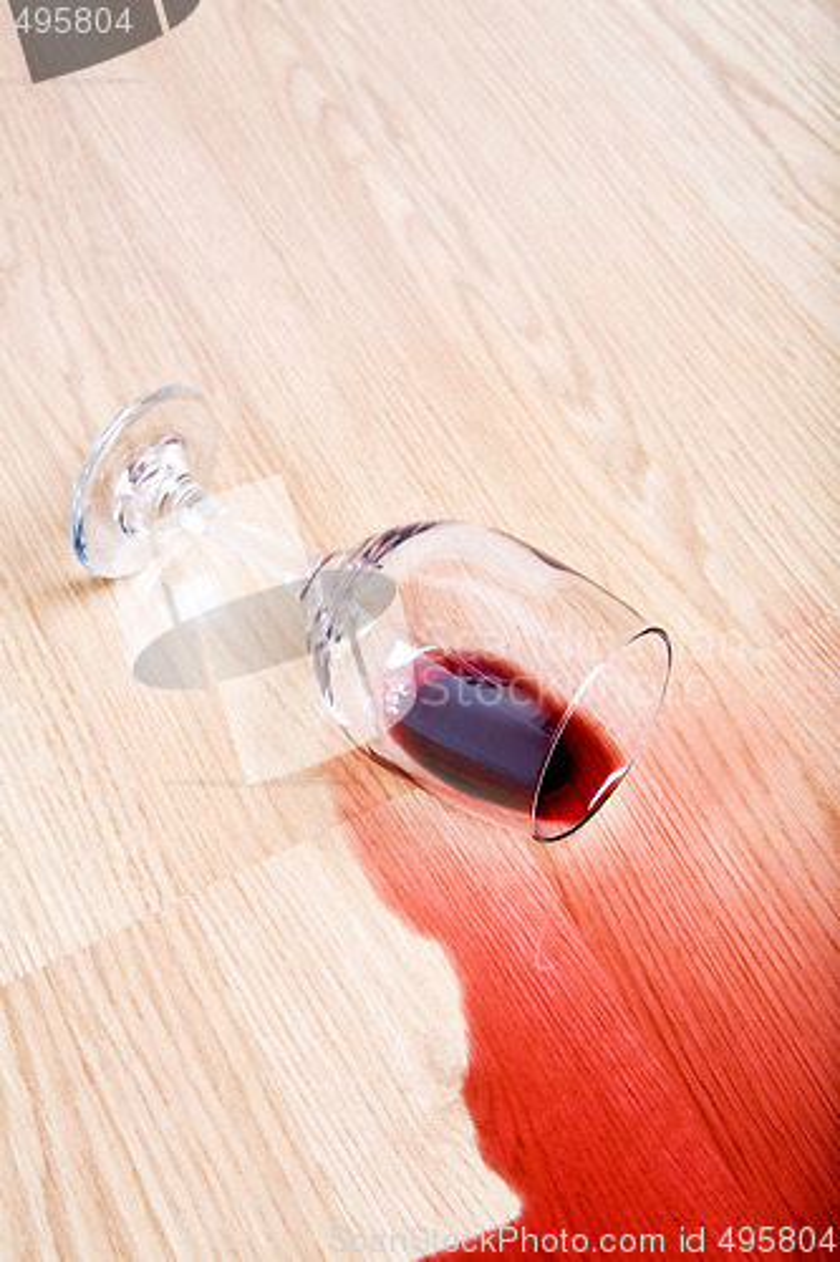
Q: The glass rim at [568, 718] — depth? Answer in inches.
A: 20.9 inches
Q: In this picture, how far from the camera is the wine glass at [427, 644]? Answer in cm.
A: 54.5 centimetres
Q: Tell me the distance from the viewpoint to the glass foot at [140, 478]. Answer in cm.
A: 60.3 centimetres
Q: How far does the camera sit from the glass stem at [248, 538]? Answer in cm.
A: 61.8 centimetres
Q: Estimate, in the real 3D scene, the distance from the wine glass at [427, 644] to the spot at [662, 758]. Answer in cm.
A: 8.5 centimetres
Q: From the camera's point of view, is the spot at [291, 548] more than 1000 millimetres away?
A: no
